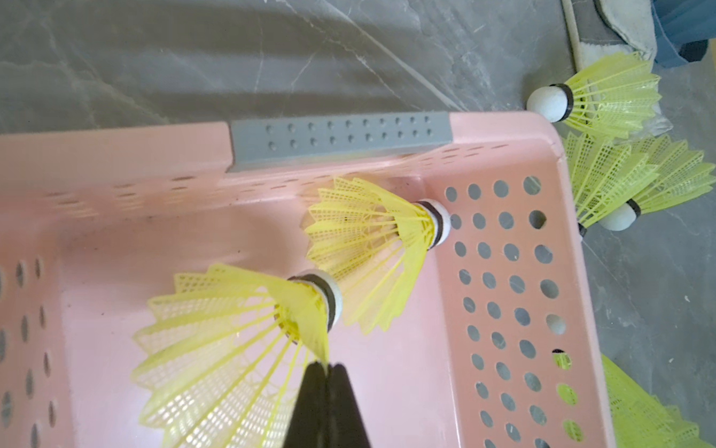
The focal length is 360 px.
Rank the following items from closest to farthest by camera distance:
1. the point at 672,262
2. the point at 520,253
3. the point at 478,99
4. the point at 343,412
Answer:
the point at 343,412 → the point at 520,253 → the point at 478,99 → the point at 672,262

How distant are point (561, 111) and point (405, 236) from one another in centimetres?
18.4

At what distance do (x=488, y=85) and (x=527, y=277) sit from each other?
14.4 centimetres

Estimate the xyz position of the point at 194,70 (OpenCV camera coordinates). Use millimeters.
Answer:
(-78, -69, 157)

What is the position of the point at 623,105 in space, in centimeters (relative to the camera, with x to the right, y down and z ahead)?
(19.2, -8.3, 27.8)

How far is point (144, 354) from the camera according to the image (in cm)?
14.6

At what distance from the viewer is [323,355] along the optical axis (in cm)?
11.7

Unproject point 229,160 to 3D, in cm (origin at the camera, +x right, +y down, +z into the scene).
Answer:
(-3.4, -1.6, 8.9)

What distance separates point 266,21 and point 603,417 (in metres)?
0.233

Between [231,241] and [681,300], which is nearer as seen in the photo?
[231,241]

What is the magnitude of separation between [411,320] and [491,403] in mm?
59

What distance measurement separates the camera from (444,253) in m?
0.227

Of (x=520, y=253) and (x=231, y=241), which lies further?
(x=520, y=253)

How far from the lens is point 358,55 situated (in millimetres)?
207

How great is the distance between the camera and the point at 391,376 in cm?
21.5

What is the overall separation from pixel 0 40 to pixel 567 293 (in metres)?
0.257

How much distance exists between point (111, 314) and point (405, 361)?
154 millimetres

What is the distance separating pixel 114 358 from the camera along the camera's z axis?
141mm

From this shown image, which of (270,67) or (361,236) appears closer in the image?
(270,67)

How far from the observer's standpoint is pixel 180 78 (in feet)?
0.504

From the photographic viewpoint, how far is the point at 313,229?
18.6cm

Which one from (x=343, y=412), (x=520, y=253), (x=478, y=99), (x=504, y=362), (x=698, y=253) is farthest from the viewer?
(x=698, y=253)

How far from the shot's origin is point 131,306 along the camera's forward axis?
0.470ft
